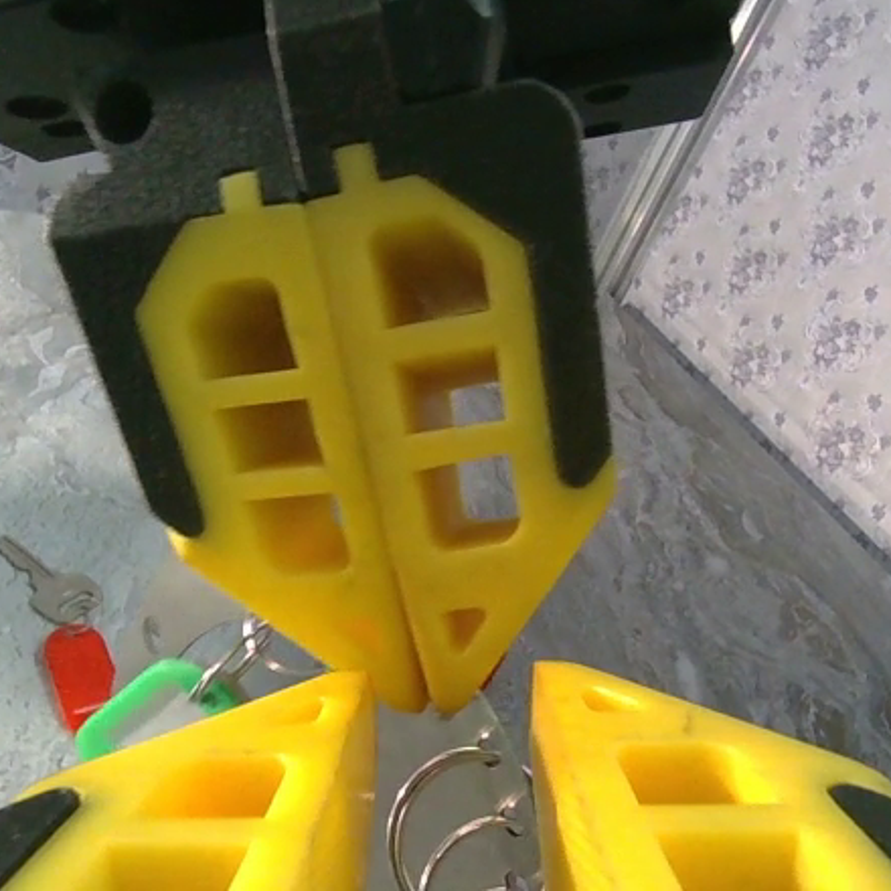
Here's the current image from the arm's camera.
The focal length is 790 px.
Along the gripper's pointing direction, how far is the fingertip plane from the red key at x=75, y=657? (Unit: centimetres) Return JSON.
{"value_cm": 16.1}
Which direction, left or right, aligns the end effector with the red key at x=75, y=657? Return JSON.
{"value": "left"}
